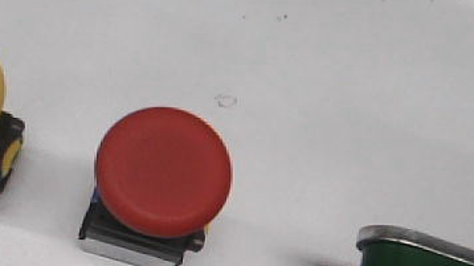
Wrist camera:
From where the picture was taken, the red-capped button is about 7 inches away.
